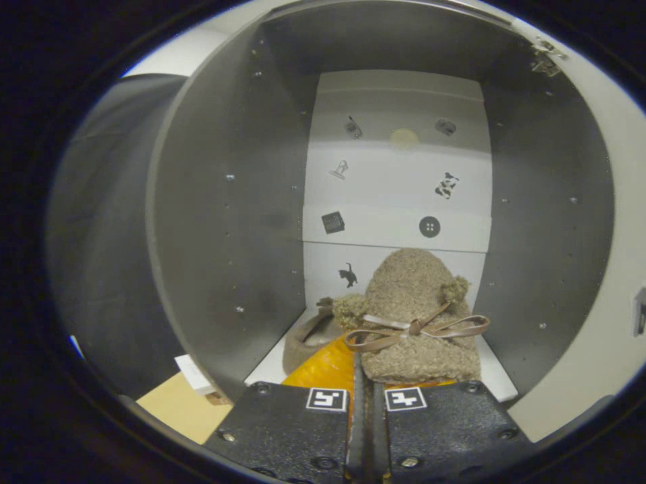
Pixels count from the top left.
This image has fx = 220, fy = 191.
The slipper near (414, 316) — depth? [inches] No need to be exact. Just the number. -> 4
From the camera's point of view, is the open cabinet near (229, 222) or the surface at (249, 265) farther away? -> surface at (249, 265)
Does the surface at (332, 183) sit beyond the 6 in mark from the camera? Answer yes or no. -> Yes
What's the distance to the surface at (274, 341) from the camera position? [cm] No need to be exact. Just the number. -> 28
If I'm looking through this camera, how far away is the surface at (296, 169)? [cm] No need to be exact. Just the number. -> 32
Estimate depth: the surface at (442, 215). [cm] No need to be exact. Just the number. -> 30
